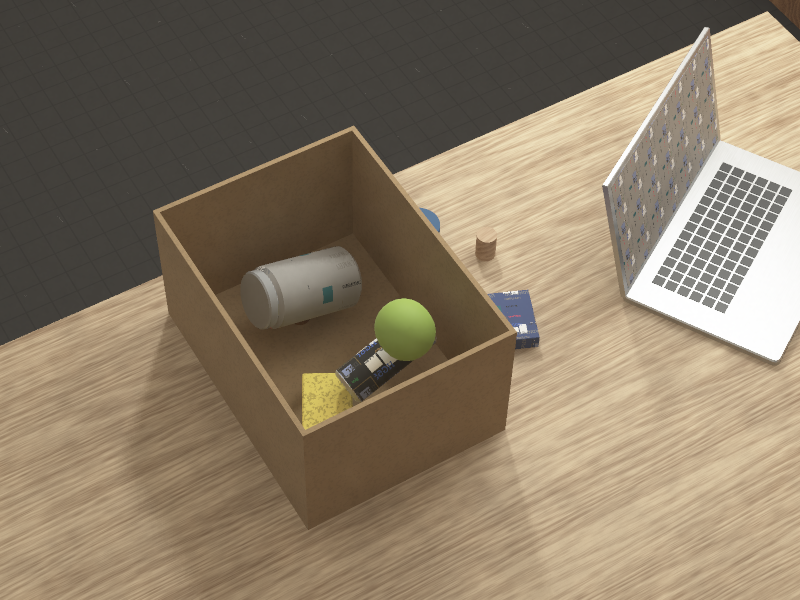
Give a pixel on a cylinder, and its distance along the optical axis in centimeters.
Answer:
(486, 244), 238.3 centimeters

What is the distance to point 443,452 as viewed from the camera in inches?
86.27

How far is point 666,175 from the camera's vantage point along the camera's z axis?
238.9cm

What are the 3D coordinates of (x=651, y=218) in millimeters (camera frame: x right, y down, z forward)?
(355, -115, 2378)

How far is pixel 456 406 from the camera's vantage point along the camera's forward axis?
2.12 m

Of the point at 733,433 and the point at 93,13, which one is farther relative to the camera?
the point at 93,13

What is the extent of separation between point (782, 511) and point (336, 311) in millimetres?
661

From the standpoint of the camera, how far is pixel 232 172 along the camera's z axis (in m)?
3.70

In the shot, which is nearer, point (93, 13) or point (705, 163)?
point (705, 163)

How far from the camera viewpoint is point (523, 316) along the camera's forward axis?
232.6 centimetres

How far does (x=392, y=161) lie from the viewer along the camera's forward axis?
372.3 centimetres

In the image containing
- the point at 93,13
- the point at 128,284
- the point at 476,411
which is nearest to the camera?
the point at 476,411

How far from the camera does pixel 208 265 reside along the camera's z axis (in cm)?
230.8

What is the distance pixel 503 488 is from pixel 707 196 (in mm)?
588

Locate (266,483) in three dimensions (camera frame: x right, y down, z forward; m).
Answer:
(-0.173, 0.238, 2.184)

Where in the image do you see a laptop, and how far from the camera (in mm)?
(706, 222), 2448 mm

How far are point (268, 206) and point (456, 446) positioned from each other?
16.35 inches

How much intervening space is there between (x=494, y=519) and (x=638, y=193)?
1.641 ft

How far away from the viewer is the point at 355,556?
212.2 cm
